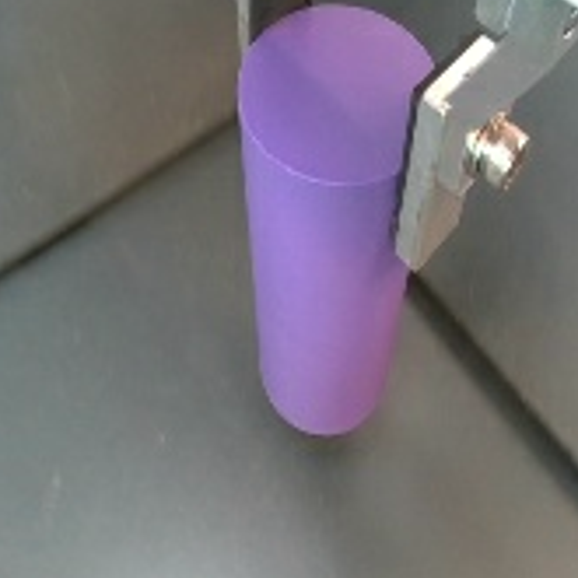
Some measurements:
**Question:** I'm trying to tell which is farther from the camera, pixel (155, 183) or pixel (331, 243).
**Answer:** pixel (155, 183)

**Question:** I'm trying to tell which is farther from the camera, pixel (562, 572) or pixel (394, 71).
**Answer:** pixel (562, 572)

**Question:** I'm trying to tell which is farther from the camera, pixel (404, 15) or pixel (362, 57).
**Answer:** pixel (404, 15)

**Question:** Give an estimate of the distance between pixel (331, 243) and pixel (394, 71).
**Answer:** It's about 39 mm.

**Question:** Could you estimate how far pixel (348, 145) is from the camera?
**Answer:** 131 mm.

